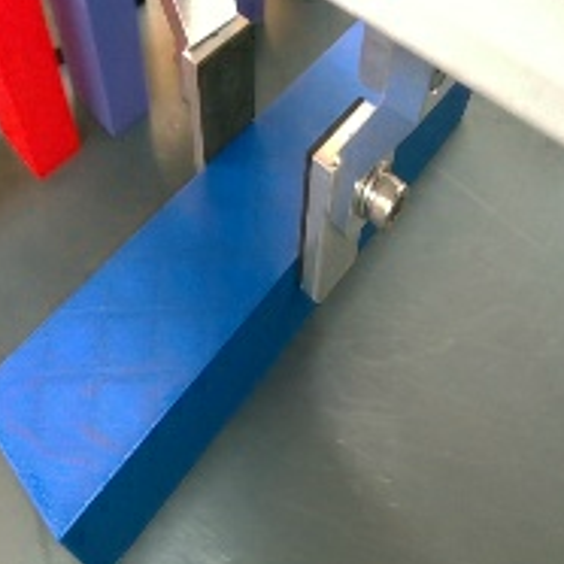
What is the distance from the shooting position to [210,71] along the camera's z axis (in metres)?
0.129

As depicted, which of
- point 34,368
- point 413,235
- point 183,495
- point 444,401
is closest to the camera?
point 34,368

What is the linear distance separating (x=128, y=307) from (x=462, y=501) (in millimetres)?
106

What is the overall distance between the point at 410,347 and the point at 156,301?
0.290ft

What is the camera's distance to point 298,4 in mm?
246

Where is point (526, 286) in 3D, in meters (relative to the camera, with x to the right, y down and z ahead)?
(0.089, 0.002, 0.179)

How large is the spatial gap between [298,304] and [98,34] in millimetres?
103

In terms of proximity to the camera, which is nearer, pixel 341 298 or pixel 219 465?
pixel 219 465

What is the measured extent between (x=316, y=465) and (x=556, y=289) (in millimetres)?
104

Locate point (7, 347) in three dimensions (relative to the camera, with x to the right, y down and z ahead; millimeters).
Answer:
(-92, 16, 150)

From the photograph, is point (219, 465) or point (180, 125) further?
point (180, 125)

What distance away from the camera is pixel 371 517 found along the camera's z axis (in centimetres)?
13.8

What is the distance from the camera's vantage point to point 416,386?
0.157 m

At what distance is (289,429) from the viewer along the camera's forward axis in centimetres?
14.7

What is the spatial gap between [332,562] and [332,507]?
0.012 m

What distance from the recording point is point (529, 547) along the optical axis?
13.8 centimetres

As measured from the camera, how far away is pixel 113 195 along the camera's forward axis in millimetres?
182

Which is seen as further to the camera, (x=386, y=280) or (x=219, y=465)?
(x=386, y=280)

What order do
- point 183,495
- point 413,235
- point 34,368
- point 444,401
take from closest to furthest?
point 34,368 < point 183,495 < point 444,401 < point 413,235

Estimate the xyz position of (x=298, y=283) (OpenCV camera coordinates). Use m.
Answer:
(0.005, 0.000, 0.138)

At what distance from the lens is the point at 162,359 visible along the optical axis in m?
0.113

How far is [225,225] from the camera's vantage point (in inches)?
5.25

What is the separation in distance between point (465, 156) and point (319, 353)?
0.098m
